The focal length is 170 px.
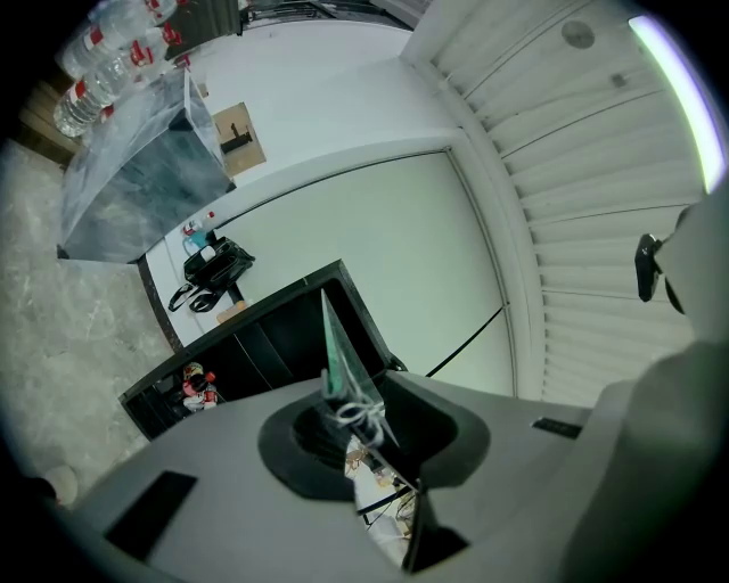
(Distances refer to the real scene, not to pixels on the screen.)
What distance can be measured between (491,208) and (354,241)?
4.586 feet

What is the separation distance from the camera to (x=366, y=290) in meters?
1.162

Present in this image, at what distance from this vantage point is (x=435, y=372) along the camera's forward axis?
1382 millimetres

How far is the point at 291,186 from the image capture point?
0.968 m

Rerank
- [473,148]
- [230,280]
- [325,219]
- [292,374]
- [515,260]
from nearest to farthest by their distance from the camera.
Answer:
[292,374] → [230,280] → [325,219] → [473,148] → [515,260]

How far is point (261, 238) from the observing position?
0.953 meters

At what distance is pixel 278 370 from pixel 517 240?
7.120 ft

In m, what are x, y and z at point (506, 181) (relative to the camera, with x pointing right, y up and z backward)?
(1.348, 1.044, -1.225)

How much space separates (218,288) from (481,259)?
2099 mm

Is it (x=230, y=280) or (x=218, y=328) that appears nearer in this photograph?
(x=218, y=328)

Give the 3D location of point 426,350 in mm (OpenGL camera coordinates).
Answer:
(492, -505, -1333)

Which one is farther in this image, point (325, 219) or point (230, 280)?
point (325, 219)

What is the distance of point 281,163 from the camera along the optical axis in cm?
77.4

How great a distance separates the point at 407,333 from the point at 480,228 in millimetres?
1276

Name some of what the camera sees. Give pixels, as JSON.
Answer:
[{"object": "pane", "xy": [338, 366]}]

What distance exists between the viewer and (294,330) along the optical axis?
0.680 metres

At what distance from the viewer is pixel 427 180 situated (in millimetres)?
1291

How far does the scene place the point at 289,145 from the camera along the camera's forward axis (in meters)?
0.775
